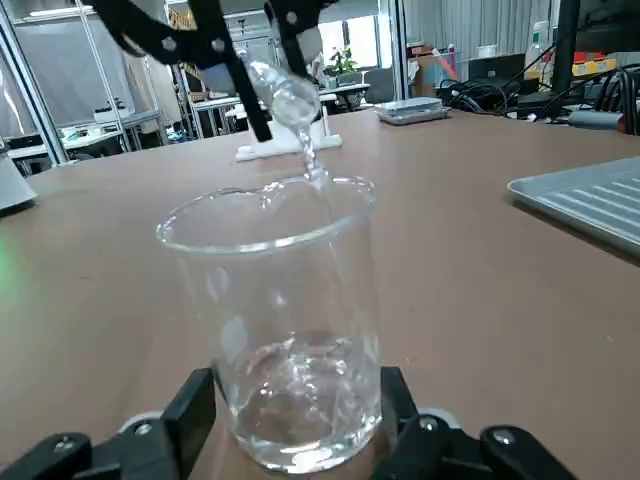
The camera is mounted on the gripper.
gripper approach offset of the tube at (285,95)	0.094 metres
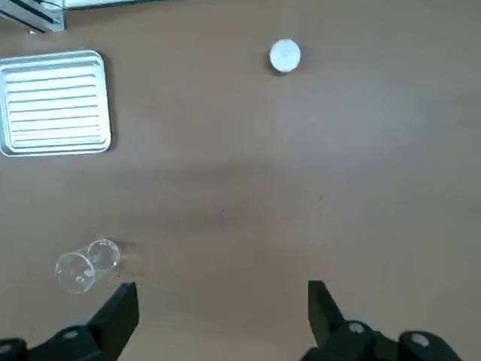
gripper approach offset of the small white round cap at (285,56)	0.365 metres
